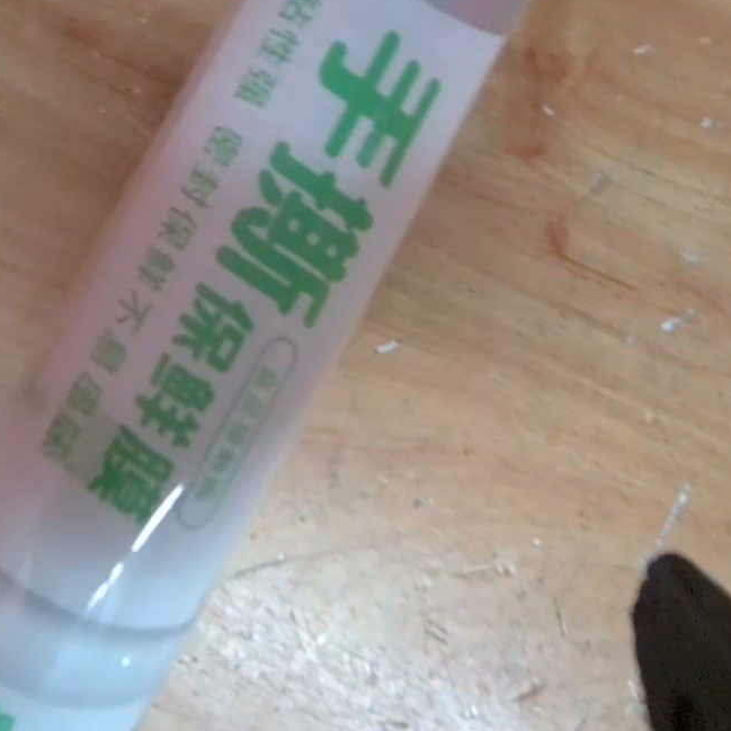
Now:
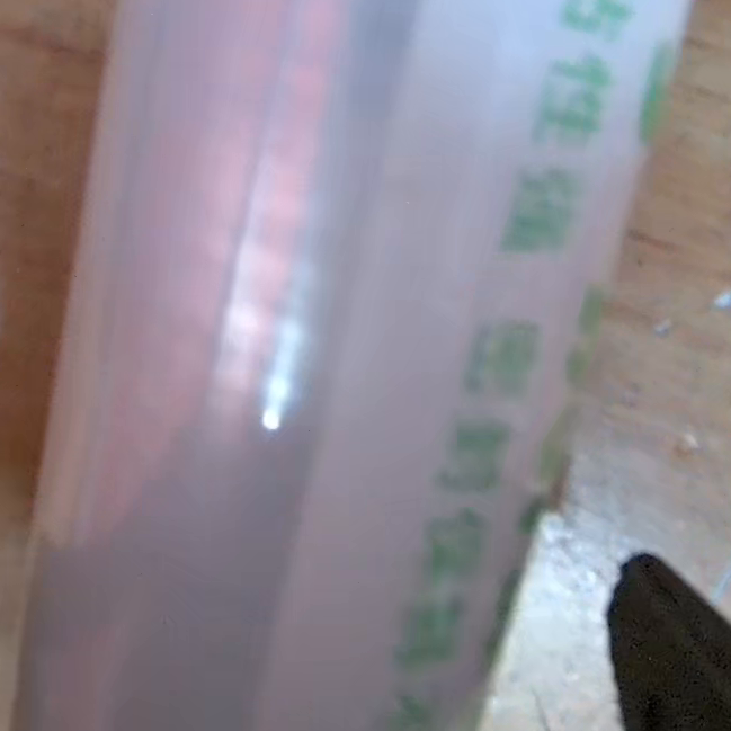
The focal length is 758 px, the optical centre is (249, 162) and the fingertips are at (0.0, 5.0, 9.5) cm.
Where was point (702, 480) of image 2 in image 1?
[657, 444]
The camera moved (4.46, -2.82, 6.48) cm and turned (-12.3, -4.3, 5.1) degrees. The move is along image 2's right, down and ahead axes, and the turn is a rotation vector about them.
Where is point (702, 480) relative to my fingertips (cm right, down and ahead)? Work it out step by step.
Same point in image 1: (657, 444)
Lens distortion: small
Without the rotation = (657, 444) rotated by (12.3, 4.3, -5.1) degrees = (727, 240)
Shift in y = 240 - 480 = -240 px
Pixels from centre = 240 - 162 = 78 px
Depth = (focal length · move down - pixels from centre · move ahead) / shift = (758 · (-2.82) - 78 · 6.48) / (-240) = (-2137.56 - 505.44) / (-240) = -2643 / (-240) = 11.0 cm
Right of the camera ≈ 6.6 cm
Down from the camera ≈ 4.3 cm
From the fingertips = (right, down, depth) - fingertips = (6.6, 4.3, 11.0) - (0.0, 5.0, 9.5) = (6.6, -0.7, 1.5) cm
Is that point where the fingertips would close? no
